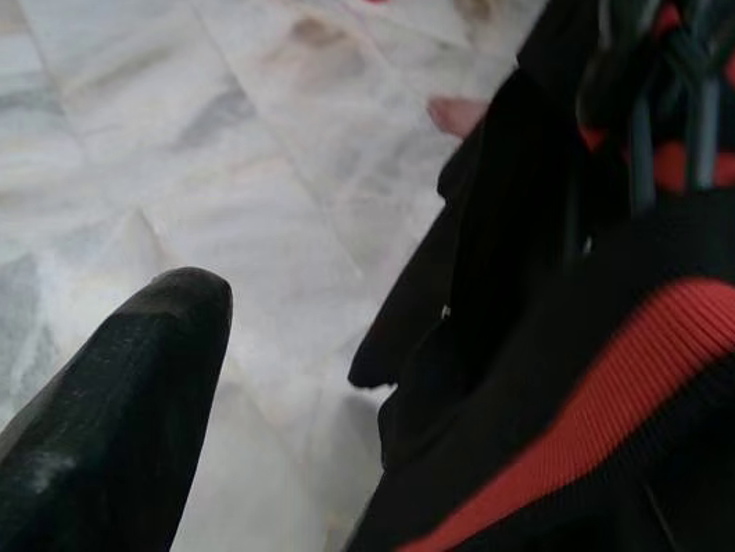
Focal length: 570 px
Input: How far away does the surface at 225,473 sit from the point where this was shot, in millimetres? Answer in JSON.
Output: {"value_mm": 715}
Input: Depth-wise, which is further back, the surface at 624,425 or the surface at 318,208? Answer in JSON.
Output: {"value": "surface at 318,208"}
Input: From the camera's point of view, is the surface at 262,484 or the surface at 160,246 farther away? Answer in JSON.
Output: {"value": "surface at 160,246"}
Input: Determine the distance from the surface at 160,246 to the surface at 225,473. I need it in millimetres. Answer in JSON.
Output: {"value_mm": 352}
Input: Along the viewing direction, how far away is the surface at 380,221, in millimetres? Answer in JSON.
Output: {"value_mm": 944}
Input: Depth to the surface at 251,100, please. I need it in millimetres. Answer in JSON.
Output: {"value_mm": 1013}
